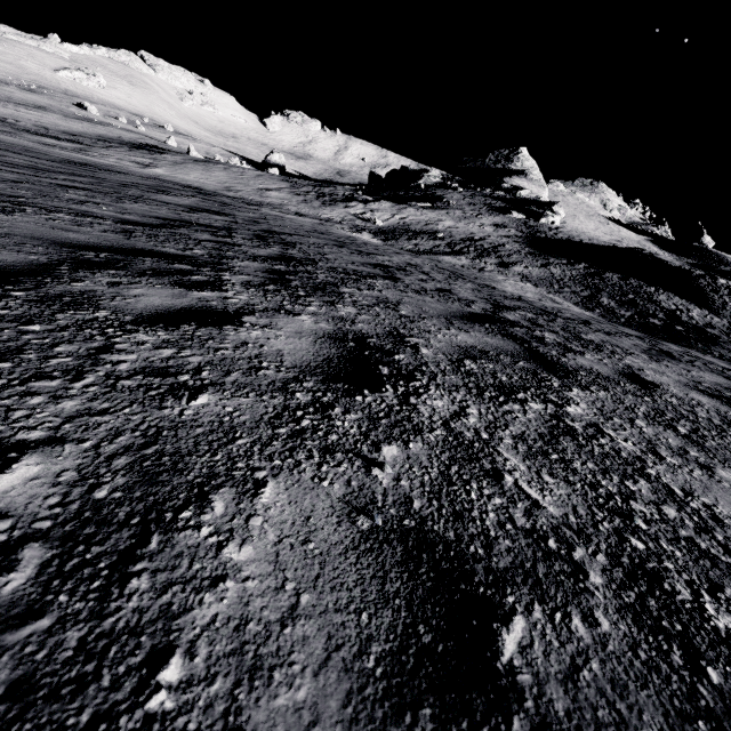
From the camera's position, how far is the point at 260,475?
3.51 feet

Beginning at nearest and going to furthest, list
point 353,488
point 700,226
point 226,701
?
point 226,701
point 353,488
point 700,226

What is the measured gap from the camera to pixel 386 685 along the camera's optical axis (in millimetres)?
639

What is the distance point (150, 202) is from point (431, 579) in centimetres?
1057

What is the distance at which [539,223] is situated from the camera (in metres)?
42.8

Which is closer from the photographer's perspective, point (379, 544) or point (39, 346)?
point (379, 544)

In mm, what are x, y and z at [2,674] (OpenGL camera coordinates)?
(-530, -452, -535)

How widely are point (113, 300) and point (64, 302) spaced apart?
237mm

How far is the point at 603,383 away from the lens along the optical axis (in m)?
3.23

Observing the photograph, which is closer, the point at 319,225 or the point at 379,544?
the point at 379,544

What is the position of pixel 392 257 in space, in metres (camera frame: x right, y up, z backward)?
(0.82, 3.31, -11.20)

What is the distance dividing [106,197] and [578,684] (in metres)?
9.98

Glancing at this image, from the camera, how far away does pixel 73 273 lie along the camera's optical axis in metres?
2.43

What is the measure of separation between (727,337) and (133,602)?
2231 cm

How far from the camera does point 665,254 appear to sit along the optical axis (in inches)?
2014

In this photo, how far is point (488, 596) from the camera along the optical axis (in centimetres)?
86

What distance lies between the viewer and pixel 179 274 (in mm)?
3127

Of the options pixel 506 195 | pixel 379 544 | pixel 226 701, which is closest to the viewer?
pixel 226 701

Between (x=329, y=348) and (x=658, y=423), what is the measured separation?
7.60 ft

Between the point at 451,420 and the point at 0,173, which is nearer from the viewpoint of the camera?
the point at 451,420

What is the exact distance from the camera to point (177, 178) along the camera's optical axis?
78.4 feet

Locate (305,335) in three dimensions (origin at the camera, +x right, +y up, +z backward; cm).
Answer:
(-40, 20, -241)

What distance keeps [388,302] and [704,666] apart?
153 inches
